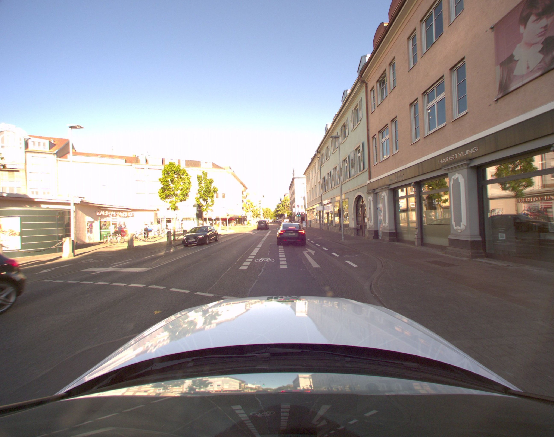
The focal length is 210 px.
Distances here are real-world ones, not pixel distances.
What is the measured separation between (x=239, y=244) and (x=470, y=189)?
1213 centimetres

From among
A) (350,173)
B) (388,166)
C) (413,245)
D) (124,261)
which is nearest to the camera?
(413,245)

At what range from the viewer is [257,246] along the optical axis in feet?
42.3

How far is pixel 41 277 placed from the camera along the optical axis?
180 inches

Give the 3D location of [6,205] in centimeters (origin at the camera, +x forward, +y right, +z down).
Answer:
(1439, -1905, -79)

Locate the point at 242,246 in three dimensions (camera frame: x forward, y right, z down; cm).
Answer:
(1294, -237, 181)

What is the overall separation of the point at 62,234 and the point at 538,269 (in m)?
21.1

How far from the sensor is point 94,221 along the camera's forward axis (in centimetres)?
2073

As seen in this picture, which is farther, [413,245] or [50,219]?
[50,219]

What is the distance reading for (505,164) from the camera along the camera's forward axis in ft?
21.8

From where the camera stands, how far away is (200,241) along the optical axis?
14.8m

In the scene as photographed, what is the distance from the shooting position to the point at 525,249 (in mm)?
7985

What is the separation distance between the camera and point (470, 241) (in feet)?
22.7

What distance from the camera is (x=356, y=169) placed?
1678cm

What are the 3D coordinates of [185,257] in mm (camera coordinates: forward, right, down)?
(9593, -4394, 1861)

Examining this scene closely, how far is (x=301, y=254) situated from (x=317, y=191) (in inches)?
954

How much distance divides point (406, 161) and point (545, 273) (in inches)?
269

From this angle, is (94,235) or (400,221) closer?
(400,221)

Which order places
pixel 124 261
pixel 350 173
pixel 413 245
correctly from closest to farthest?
pixel 413 245 < pixel 124 261 < pixel 350 173

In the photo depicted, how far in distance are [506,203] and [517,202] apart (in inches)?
14.9

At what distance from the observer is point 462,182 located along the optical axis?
712cm

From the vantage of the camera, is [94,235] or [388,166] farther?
[94,235]

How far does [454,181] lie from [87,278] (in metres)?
12.9
